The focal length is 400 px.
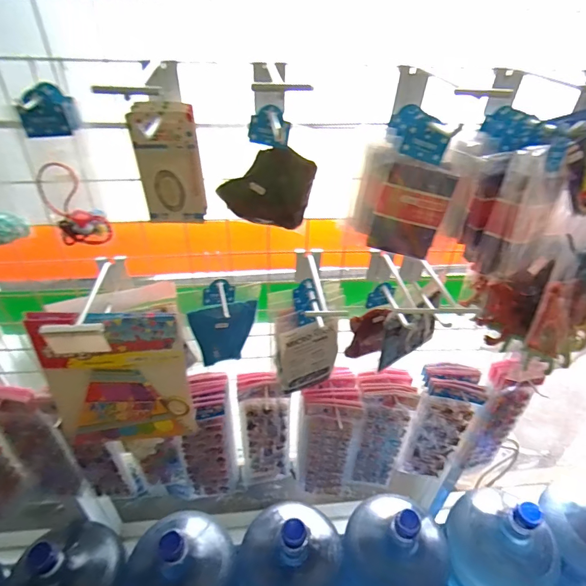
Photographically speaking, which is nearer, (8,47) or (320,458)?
(8,47)

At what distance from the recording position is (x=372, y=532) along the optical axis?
40.87 inches

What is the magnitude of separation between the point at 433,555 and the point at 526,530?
22.8 cm

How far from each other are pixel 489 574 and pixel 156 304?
1.098 metres

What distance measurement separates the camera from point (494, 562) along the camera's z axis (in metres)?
1.038

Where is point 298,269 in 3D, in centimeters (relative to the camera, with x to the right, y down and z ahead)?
(0.8, -3.6, 61.8)

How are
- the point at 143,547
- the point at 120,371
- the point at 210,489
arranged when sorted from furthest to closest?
1. the point at 143,547
2. the point at 210,489
3. the point at 120,371

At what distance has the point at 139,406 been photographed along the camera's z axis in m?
0.607

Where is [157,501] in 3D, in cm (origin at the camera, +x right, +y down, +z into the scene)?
(-49.2, 75.7, 146.1)

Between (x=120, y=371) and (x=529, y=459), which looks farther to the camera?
(x=529, y=459)

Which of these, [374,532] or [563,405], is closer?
[374,532]

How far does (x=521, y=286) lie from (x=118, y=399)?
0.607 meters

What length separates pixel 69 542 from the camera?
3.363ft

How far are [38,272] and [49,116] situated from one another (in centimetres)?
28.9

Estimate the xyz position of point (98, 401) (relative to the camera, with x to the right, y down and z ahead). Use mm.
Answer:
(-284, 158, 587)

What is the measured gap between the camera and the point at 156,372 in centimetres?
57.8

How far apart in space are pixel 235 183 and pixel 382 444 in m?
0.609

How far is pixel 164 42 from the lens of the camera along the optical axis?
0.420 meters

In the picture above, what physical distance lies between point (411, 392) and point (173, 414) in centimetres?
41.4

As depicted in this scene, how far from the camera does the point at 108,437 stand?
2.123 feet

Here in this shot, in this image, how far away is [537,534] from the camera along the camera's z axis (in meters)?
1.002

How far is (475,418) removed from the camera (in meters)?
0.810

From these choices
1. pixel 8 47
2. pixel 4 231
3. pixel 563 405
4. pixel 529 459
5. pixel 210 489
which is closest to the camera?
pixel 8 47
